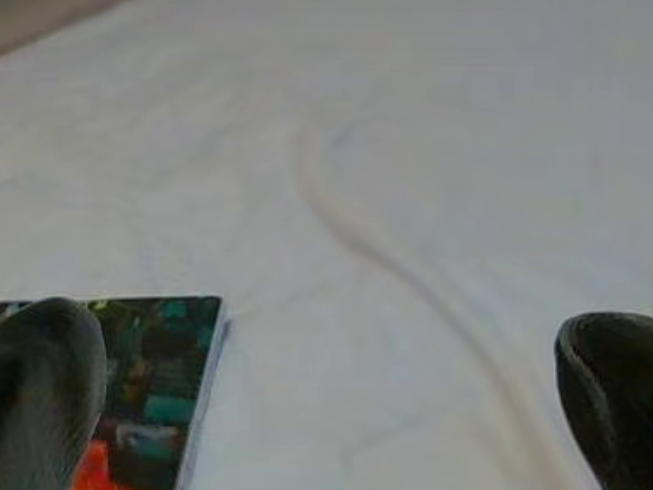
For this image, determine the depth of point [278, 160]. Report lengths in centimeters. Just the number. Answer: 50.1
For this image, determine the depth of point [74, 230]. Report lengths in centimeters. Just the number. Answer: 44.9
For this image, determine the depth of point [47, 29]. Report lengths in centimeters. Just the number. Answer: 96.3
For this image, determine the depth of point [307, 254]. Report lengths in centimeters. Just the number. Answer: 39.3
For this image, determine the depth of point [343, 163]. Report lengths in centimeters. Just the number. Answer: 48.5
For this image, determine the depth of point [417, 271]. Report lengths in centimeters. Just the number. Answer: 36.6
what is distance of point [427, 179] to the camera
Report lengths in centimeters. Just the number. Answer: 45.5
